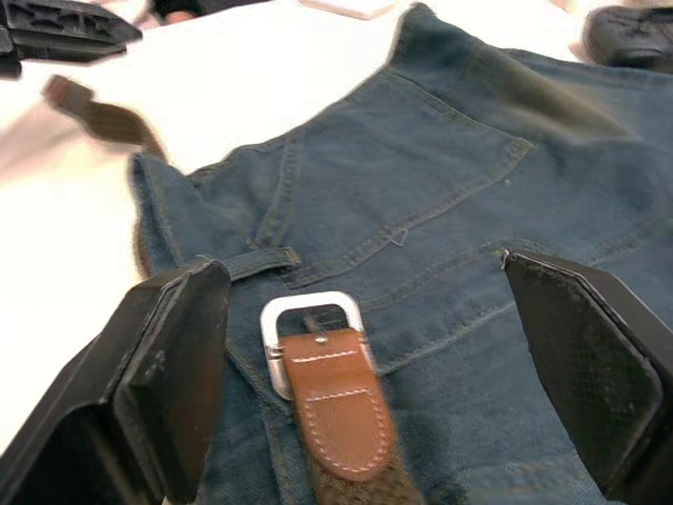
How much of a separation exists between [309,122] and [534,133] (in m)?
0.167

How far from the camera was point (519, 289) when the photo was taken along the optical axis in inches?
3.71

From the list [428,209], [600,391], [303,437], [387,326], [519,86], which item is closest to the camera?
[600,391]

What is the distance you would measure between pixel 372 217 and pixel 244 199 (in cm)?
7.8

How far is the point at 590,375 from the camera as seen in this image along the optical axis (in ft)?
0.223

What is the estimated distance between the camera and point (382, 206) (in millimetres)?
241

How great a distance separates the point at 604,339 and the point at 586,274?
0.58 inches

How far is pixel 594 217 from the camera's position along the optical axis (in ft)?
0.737

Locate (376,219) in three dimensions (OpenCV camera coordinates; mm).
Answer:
(24, -16, 232)

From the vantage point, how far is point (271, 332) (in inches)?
6.43

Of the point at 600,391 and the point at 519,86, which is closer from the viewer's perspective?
the point at 600,391

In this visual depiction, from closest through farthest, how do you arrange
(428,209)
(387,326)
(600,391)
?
(600,391) < (387,326) < (428,209)

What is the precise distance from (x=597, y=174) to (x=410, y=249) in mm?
138

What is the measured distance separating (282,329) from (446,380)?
69 millimetres

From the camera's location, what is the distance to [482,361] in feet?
0.537

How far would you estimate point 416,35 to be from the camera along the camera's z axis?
1.137 ft

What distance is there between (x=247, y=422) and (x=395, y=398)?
0.056 meters

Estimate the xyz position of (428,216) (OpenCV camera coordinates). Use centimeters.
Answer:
(5.3, -1.8, 23.3)

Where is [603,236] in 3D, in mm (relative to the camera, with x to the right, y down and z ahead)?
(143, -6, 215)

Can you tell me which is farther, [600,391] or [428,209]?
[428,209]

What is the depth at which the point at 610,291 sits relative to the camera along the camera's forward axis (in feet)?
0.227

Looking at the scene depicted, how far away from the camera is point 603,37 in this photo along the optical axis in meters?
0.391

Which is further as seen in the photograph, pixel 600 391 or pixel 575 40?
pixel 575 40
